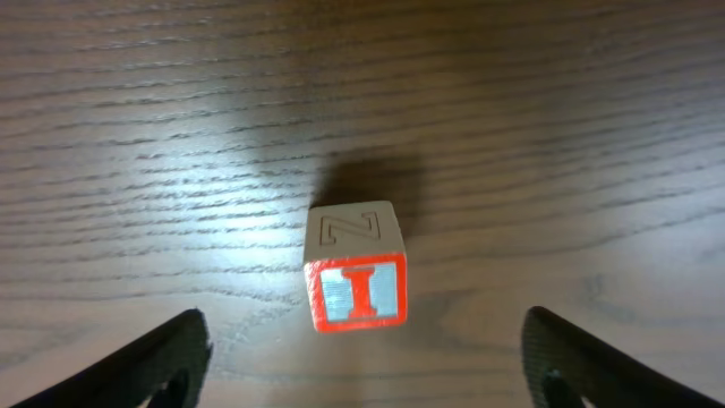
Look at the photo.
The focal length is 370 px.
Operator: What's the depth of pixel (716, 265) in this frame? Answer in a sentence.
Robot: The distance between the lens and pixel (716, 265) is 15.8 centimeters.
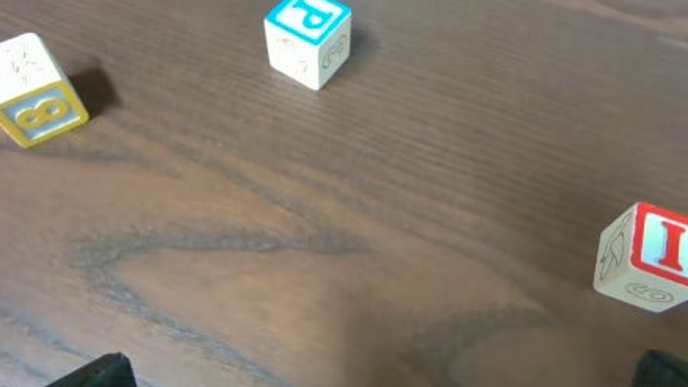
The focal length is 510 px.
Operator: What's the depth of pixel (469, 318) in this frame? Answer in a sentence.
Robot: The distance between the lens and pixel (469, 318) is 20.0 centimeters.
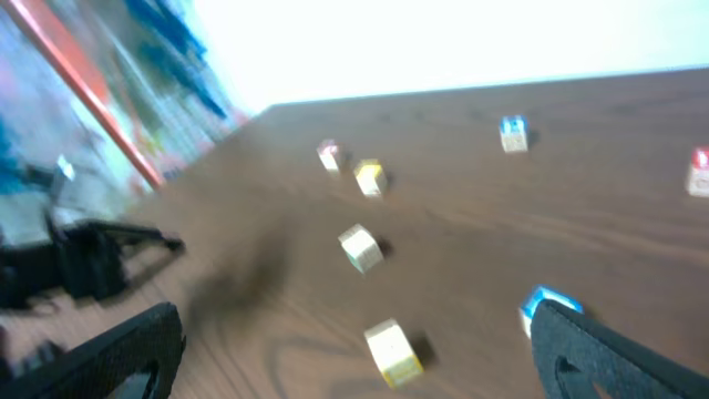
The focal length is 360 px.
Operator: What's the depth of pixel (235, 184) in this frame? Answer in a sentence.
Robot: The distance between the lens and pixel (235, 184) is 74.0 centimeters.
